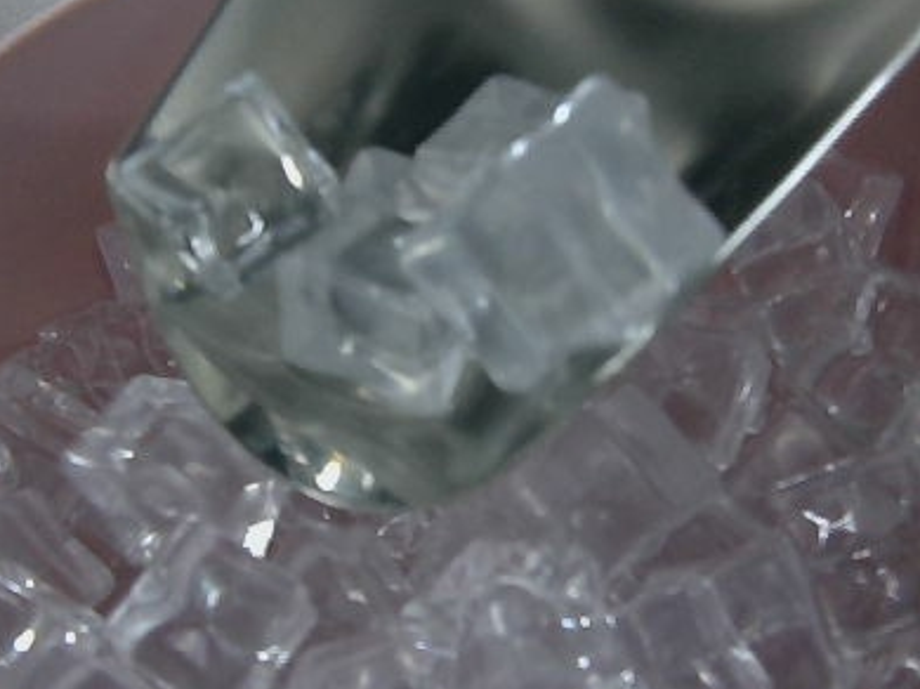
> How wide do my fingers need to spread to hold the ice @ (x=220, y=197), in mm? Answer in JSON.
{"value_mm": 25}
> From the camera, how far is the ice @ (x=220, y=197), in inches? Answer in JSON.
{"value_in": 5.6}
